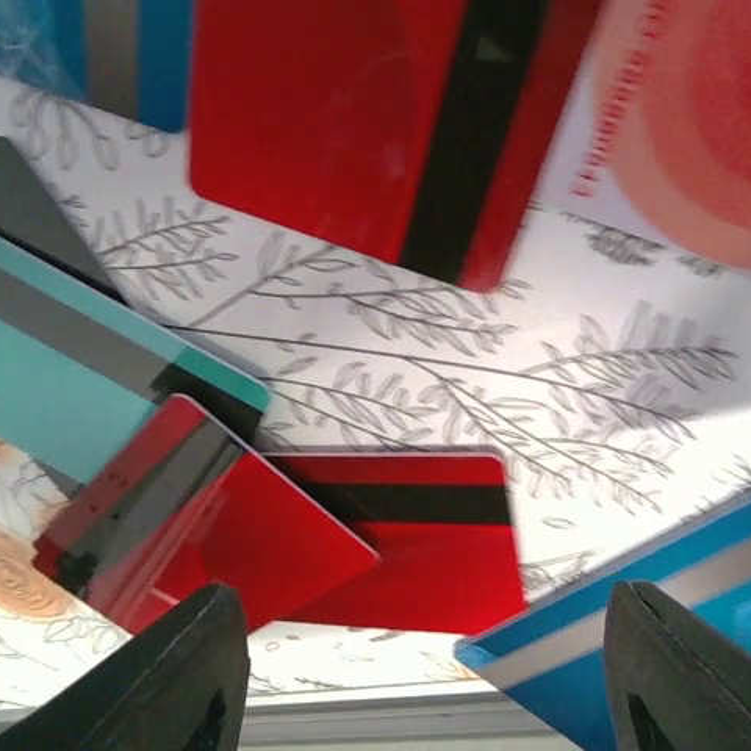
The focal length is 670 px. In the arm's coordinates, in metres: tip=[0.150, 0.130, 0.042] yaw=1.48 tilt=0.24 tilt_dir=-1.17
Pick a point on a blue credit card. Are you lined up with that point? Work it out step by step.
Blue credit card: pixel (747, 564)
Where the gripper would land: (478, 459)
Error right in the picture ≈ 0.052 m
Error up in the picture ≈ -0.017 m
Picture right, in the arm's axes = (cos(yaw), sin(yaw)) = (cos(1.48), sin(1.48)) = (0.091, 0.996)
Picture up, in the arm's axes = (-sin(yaw), cos(yaw)) = (-0.996, 0.091)
Move = error right · picture right + error up · picture up = 0.052 · (0.091, 0.996) + (-0.017) · (-0.996, 0.091) = (0.022, 0.050) m
Target = tip + move = (0.150, 0.130) + (0.022, 0.050) = (0.172, 0.180) m
Distance to move = √(0.022² + 0.050²) = 0.055 m
Lined up (within 0.02 m)? 0.055 ≥ 0.02, so no
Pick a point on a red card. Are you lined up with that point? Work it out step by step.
Red card: pixel (420, 501)
Where the gripper would land: (478, 459)
Error right in the picture ≈ -0.011 m
Error up in the picture ≈ -0.012 m
Picture right, in the arm's axes = (cos(yaw), sin(yaw)) = (cos(1.48), sin(1.48)) = (0.091, 0.996)
Picture up, in the arm's axes = (-sin(yaw), cos(yaw)) = (-0.996, 0.091)
Move = error right · picture right + error up · picture up = -0.011 · (0.091, 0.996) + (-0.012) · (-0.996, 0.091) = (0.011, -0.012) m
Target = tip + move = (0.150, 0.130) + (0.011, -0.012) = (0.161, 0.118) m
Distance to move = √(0.011² + (-0.012)²) = 0.016 m
Lined up (within 0.02 m)? 0.016 < 0.02, so yes
